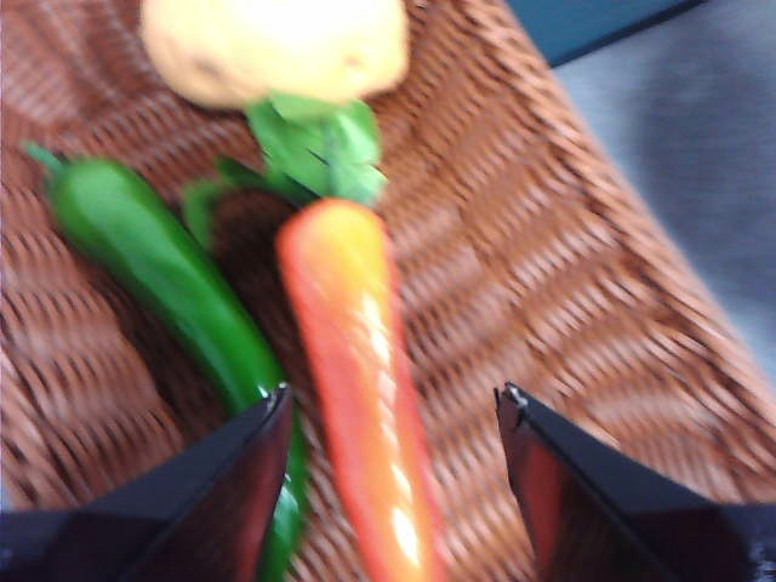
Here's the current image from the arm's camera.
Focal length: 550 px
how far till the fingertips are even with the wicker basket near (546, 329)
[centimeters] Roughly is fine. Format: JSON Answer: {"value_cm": 9}
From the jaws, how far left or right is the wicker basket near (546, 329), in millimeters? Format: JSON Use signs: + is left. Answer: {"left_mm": -56}
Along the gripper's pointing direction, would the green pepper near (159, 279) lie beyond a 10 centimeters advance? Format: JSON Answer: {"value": false}
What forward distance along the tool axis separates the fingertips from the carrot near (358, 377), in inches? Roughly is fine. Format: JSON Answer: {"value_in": 2}
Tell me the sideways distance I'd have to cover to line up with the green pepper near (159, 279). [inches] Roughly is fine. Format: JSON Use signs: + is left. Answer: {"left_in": 3}
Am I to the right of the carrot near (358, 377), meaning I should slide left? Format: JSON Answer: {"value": true}
